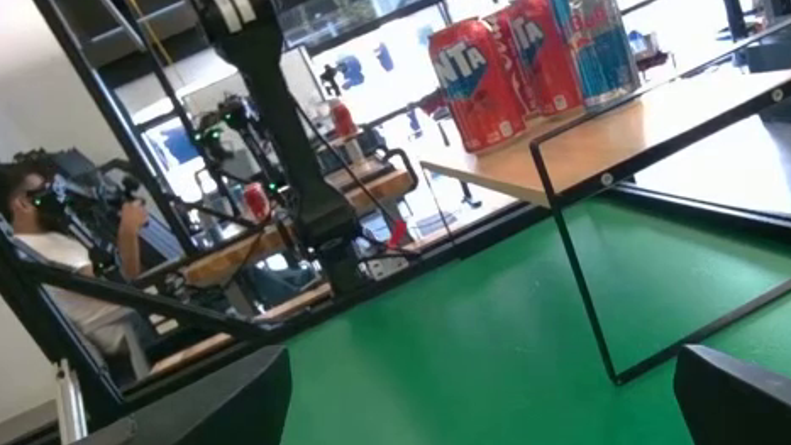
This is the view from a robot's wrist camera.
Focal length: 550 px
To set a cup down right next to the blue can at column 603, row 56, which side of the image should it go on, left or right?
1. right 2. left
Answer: 1.
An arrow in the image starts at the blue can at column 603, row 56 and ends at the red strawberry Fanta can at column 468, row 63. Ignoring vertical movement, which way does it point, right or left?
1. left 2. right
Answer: 1.
